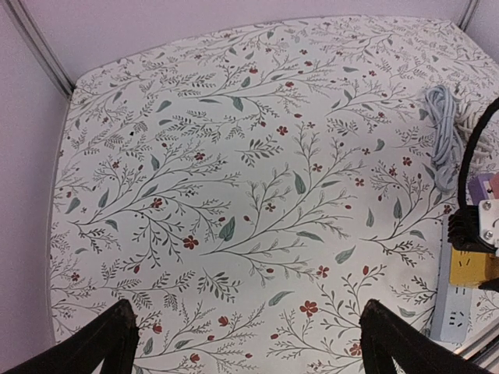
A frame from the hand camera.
In the robot's wrist image, does the tool tip move up or down to aim at the white cloth at <234, 116>? Up.
How deep is the white cloth at <234, 116> relative to the fingertips, in the gripper's pointing direction? Measure in centimetres. 35.3 cm.
